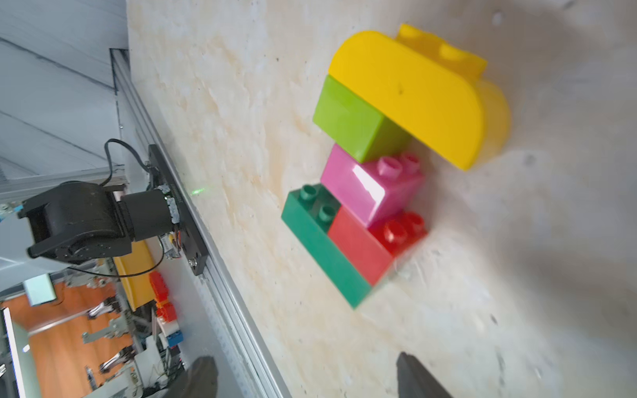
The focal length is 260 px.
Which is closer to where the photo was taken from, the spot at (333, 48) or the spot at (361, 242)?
the spot at (361, 242)
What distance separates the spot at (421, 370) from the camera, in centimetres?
8.0 cm
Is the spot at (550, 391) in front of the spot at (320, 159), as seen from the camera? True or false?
true
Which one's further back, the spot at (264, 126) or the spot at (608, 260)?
the spot at (264, 126)
